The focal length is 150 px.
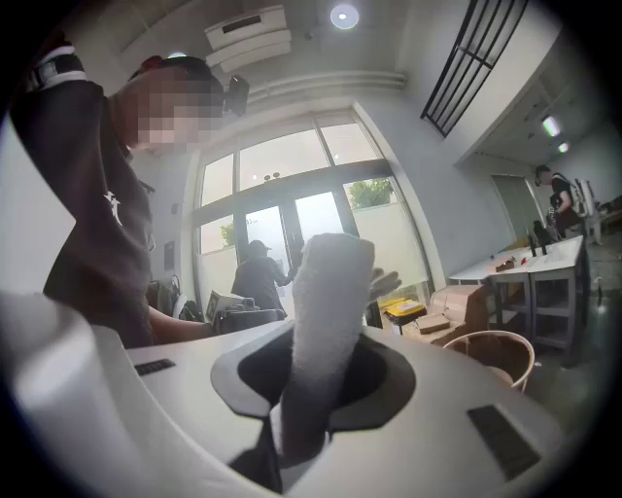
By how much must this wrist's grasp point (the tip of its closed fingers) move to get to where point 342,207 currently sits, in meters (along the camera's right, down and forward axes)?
(0.414, -0.653, 1.999)

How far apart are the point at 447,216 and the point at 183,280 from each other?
4.053 m

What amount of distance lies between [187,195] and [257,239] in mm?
1717

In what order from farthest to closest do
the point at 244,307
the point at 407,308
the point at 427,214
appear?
the point at 427,214
the point at 407,308
the point at 244,307

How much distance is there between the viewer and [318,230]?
2.080m

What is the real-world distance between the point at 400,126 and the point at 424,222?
1.956m

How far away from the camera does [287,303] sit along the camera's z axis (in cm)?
189.6

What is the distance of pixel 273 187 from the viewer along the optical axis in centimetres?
220.1

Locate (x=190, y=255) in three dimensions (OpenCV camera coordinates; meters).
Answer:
(-2.145, 0.124, 2.086)

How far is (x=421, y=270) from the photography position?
1.867 meters

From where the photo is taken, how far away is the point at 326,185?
2.202m

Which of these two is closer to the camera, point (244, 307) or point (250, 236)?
point (244, 307)

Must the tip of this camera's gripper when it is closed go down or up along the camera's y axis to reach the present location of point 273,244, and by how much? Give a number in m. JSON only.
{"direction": "up", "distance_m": 0.104}

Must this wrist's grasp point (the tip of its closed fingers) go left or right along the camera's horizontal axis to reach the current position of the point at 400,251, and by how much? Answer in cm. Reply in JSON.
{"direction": "right", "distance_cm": 124.9}

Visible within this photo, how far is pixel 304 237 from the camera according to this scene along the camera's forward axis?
206.6cm

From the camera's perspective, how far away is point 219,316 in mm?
244

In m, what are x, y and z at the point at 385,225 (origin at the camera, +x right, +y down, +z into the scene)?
(1.046, -0.343, 2.047)

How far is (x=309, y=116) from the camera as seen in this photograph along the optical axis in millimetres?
2670

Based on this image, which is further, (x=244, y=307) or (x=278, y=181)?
(x=278, y=181)

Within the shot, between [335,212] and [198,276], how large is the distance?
249.5 centimetres

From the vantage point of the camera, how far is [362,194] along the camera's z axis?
7.192 ft

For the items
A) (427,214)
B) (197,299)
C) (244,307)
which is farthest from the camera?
(197,299)

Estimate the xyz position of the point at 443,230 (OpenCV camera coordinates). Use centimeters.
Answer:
(176.2, -24.9, 162.1)

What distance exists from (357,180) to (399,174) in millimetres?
694

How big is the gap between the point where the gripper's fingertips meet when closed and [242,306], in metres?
0.230

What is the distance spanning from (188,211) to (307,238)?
7.456ft
